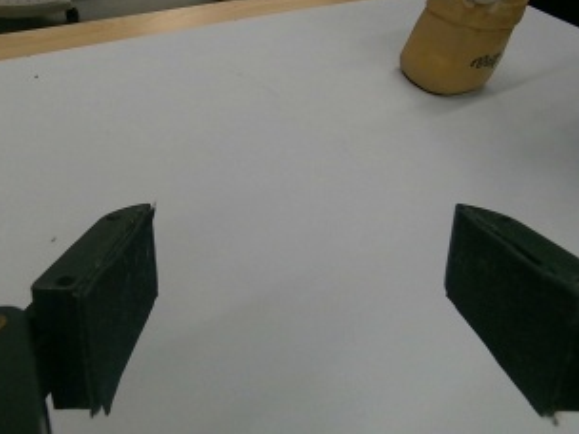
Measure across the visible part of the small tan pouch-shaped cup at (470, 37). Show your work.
Physical span ~ 7.4 cm
Edges: (421, 13), (501, 53)
Span in pixels = sqrt((501 - 421)**2 + (53 - 13)**2) = 89 px
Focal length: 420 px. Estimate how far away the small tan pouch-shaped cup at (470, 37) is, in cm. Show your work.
Depth = focal length * physical span / span in pixels = 420 * 7.4 / 89 = 34.9 cm
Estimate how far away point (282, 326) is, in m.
0.199
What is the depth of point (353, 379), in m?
0.184
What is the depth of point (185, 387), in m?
0.176
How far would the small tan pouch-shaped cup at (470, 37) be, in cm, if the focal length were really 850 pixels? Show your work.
Depth = focal length * physical span / span in pixels = 850 * 7.4 / 89 = 70.7 cm
